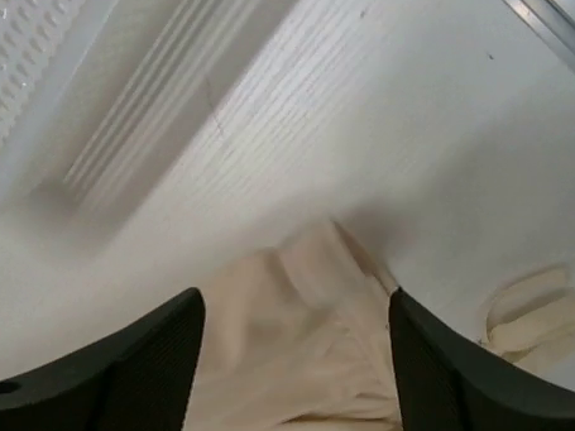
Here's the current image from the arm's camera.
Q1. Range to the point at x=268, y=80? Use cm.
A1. 28.7 cm, roughly.

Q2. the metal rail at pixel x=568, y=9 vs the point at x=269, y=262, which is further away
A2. That would be the point at x=269, y=262.

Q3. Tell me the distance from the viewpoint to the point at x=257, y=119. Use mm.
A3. Somewhere near 295 mm.

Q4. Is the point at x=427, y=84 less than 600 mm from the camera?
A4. yes

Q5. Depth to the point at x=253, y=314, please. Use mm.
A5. About 328 mm from the camera.

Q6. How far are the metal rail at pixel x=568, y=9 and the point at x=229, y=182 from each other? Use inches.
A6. Looks like 8.1 in.

